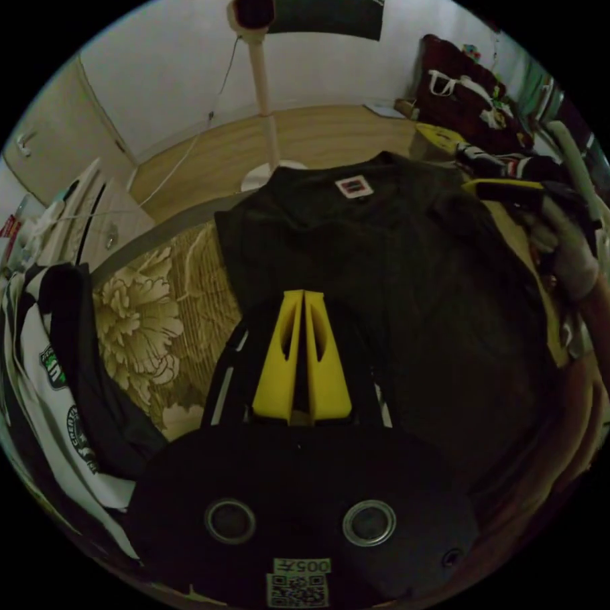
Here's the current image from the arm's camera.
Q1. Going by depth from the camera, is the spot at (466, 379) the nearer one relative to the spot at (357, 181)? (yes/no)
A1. Yes

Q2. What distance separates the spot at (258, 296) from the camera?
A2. Around 0.208 m

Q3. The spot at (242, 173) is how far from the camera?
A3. Around 0.926 m

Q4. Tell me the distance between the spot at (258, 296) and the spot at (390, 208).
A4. Around 0.218 m

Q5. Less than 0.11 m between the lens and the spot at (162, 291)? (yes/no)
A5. No

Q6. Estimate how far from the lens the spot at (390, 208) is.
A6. Around 0.234 m

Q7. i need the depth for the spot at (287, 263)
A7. Around 0.217 m

